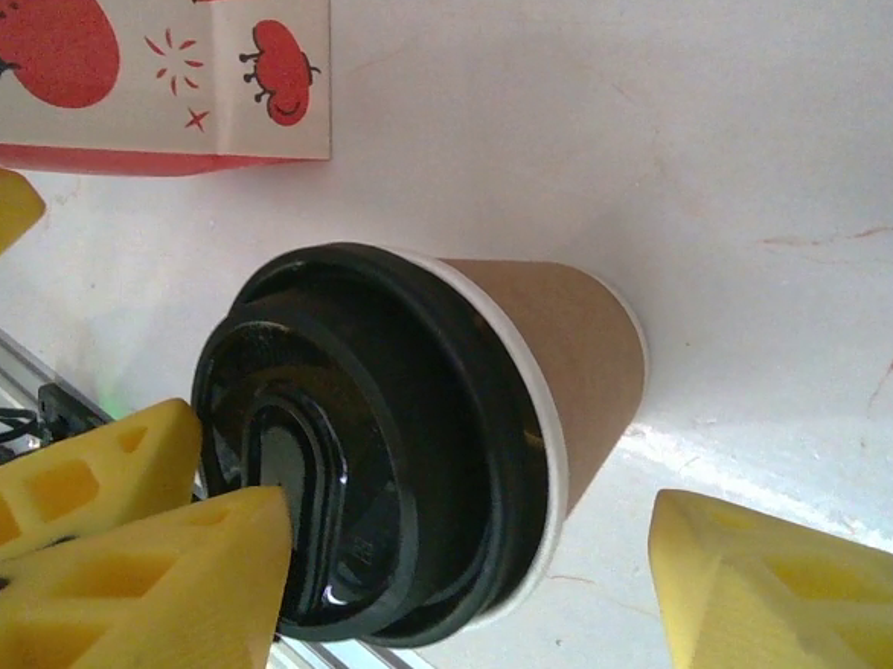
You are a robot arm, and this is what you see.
To center on the black lid seen at (354,386), the arm must translate left.
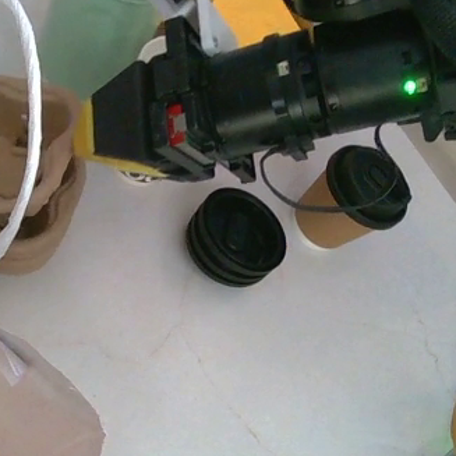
To center on the black lid seen at (234,236), the arm must translate right.
